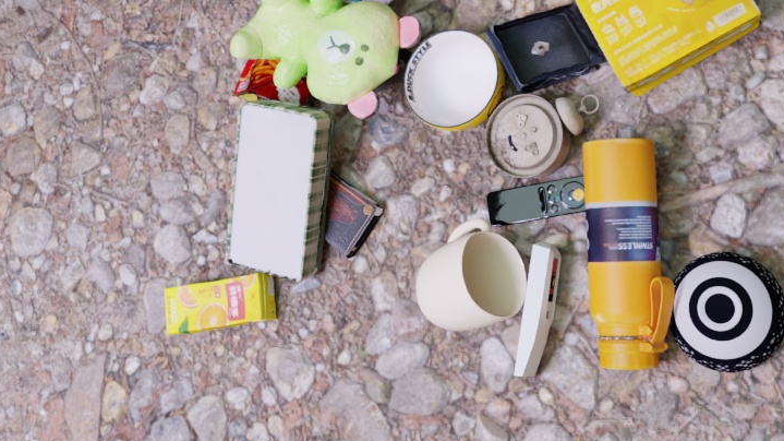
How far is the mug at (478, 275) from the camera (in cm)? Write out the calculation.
Endpoints: (415, 276), (527, 276)
Real span ≈ 12.2 cm
Span in the image = 527 - 415 = 112 px
Focal length ≈ 1000 px
Depth = focal length × real span / span in the image = 1000 × 12.2 / 112 = 108.9 cm
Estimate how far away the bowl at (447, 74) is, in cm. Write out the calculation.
Endpoints: (403, 77), (504, 77)
Real span ≈ 11.8 cm
Span in the image = 504 - 403 = 101 px
Depth = focal length × real span / span in the image = 1000 × 11.8 / 101 = 116.8 cm
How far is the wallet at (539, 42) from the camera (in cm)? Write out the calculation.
Endpoints: (501, 63), (591, 32)
Real span ≈ 10.8 cm
Span in the image = √((591 - 501)² + (63 - 32)²) = 95 px
Depth = focal length × real span / span in the image = 1000 × 10.8 / 95 = 113.7 cm
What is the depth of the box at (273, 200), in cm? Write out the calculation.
Endpoints: (289, 104), (273, 275)
Real span ≈ 20.4 cm
Span in the image = √((289 - 273)² + (275 - 104)²) = 172 px
Depth = focal length × real span / span in the image = 1000 × 20.4 / 172 = 118.6 cm
